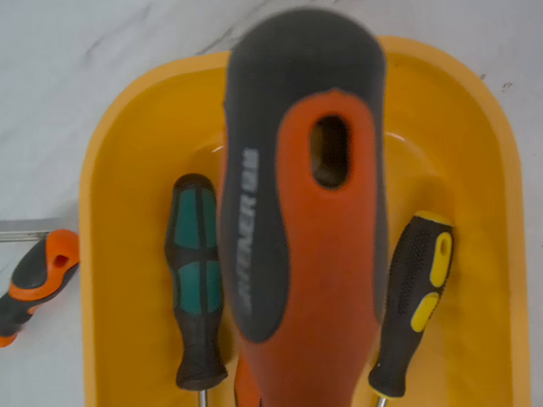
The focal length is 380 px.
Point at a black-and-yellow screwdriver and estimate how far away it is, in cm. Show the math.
Position in the image: (422, 256)
Opposite edges: (390, 398), (432, 214)
Size in pixels = √((432 - 390)² + (398 - 214)²) = 189 px
True size ≈ 8.2 cm
Depth = focal length × true size / size in pixels = 380 × 8.2 / 189 = 16.5 cm
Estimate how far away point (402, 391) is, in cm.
17.7
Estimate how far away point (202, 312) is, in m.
0.184
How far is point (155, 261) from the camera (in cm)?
18.8
